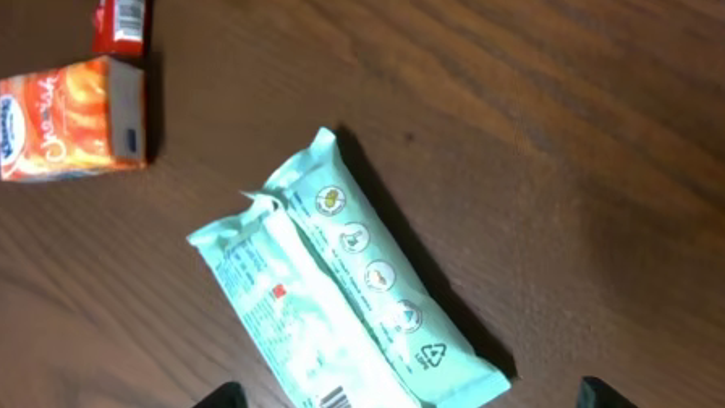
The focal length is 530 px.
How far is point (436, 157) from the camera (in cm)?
22.7
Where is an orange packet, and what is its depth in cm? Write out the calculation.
Location: (70, 120)
Edges: (68, 65), (74, 175)
Size in the image = √((74 − 68)² + (175 − 65)²) = 110 px
Real size ≈ 5.3 cm
Distance = focal length × real size ÷ size in the image = 530 × 5.3 ÷ 110 = 25.5 cm
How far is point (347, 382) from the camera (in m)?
0.207
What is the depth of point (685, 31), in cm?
20.2
